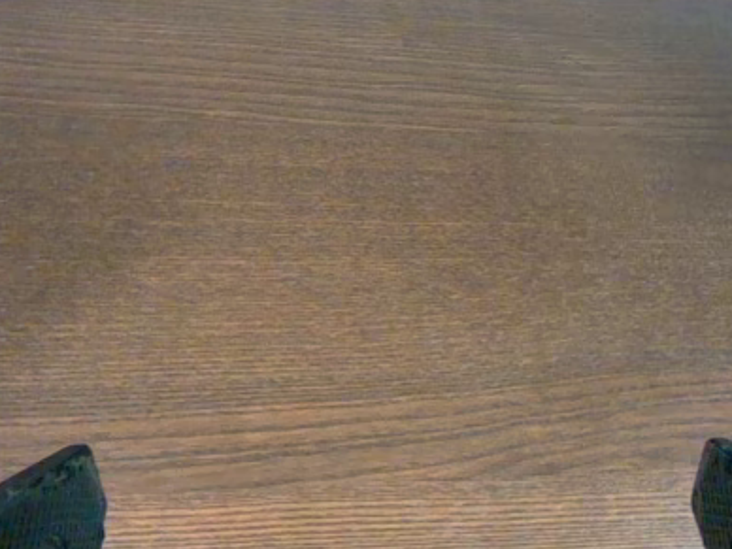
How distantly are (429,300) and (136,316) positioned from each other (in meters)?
0.128

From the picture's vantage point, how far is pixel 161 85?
310 mm

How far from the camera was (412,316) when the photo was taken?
278 mm

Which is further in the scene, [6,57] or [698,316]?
[6,57]

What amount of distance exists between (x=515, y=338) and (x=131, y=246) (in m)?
0.178

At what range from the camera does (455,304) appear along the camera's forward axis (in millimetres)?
281

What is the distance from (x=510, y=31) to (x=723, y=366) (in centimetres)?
21.1

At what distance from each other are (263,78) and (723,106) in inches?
10.16

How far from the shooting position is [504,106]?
0.322 metres

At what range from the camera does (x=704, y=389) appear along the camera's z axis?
10.86 inches

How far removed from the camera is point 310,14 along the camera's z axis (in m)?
0.333

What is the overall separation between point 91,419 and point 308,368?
88 mm

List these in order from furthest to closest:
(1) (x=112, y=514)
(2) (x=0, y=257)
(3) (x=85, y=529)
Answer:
(2) (x=0, y=257) → (1) (x=112, y=514) → (3) (x=85, y=529)

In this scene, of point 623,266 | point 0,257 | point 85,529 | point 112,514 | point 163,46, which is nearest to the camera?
point 85,529

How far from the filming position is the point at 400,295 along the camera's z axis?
0.921 feet

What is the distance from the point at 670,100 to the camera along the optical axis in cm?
33.3

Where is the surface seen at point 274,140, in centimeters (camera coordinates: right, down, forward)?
(-4.5, -6.6, 30.4)

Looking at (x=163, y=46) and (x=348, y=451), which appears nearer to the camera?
(x=348, y=451)

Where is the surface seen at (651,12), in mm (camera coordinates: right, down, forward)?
(173, -159, 355)

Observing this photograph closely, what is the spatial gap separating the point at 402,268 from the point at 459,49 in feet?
0.443

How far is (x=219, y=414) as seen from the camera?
257mm

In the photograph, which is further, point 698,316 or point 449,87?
point 449,87

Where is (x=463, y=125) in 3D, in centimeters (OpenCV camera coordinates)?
(5.1, -7.8, 31.6)
